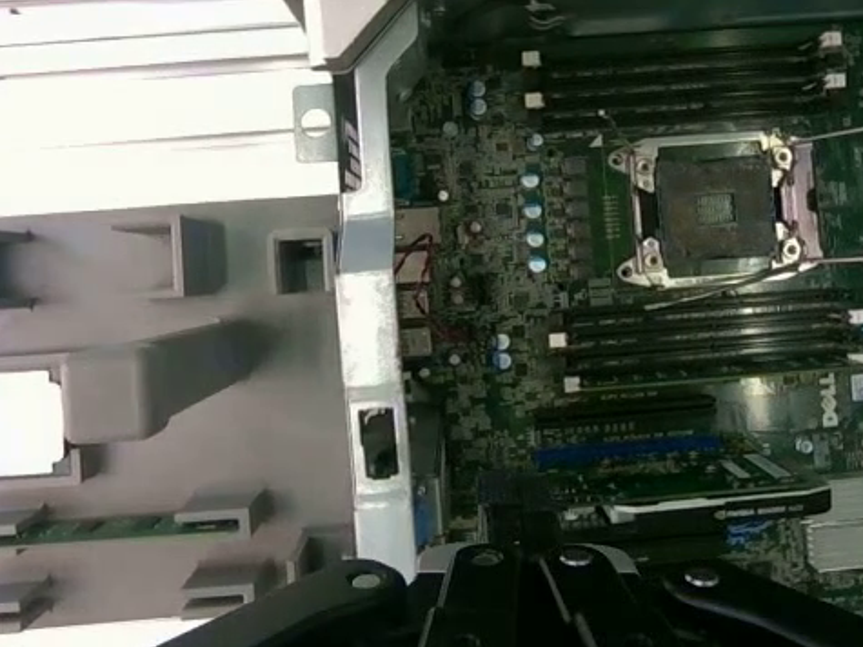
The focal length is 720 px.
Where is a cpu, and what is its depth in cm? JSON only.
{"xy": [17, 428], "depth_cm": 34.7}
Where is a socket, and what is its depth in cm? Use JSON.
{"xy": [702, 206], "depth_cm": 35.8}
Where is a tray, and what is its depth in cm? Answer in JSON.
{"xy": [131, 389], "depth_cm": 22.7}
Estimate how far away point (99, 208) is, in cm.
37.1
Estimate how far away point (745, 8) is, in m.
0.341
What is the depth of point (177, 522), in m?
0.347
